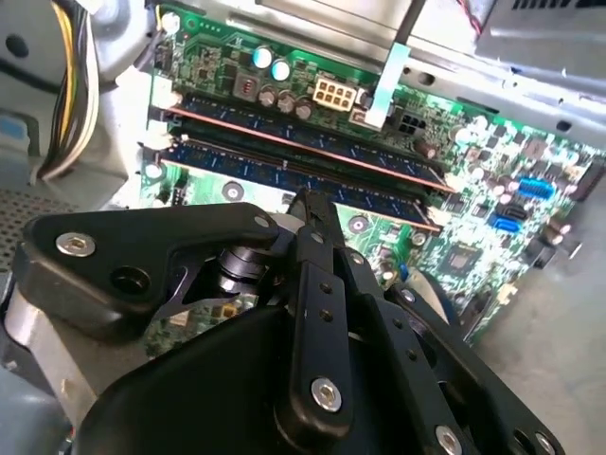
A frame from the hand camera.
Operator: From where the camera stands, is point (136,20) or point (585,220) closer?
Robot: Point (136,20)
Operator: So how far is point (523,47) from the slim dark memory board located at (285,172)?
Robot: 11.5 cm
Operator: How far is the slim dark memory board located at (285,172) from me, looking through this camera?
Robot: 18.5 cm
